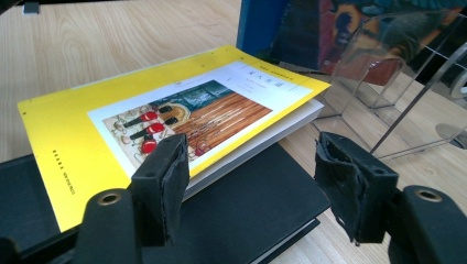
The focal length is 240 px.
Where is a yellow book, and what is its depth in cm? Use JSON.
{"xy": [215, 96], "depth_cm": 21.5}
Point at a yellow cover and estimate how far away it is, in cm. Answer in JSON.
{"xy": [82, 168], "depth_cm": 15.0}
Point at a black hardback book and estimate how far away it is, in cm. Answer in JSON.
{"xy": [253, 211], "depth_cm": 16.1}
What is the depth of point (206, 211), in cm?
15.8
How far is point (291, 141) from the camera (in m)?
0.26
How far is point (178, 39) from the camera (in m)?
0.40
